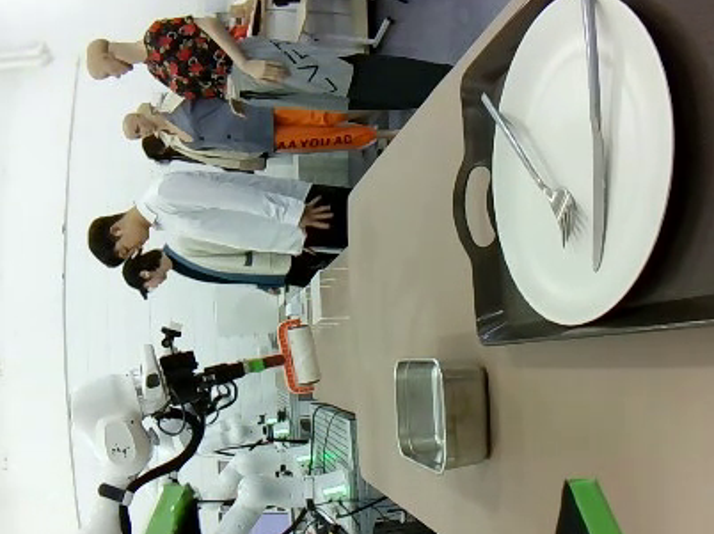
Does the gap between the lens and the spot at pixel [608, 369] exceed 20 cm? Reply YES or NO.
YES
Estimate how far the spot at pixel [114, 394] lies from the spot at pixel [29, 57] in the physical scene.
It comes to 410.1 cm.
Say which is nearer to the lens: the spot at pixel [114, 394] or the spot at pixel [475, 117].
The spot at pixel [475, 117] is nearer.
Depth of the spot at pixel [20, 210] from the viewer?
It's about 407.6 cm away.
Which one's further back, the spot at pixel [290, 4] or the spot at pixel [606, 2]?
I'd go with the spot at pixel [290, 4].
Kindly provide the distance between the spot at pixel [606, 2] and the spot at pixel [20, 210].
~445.1 cm
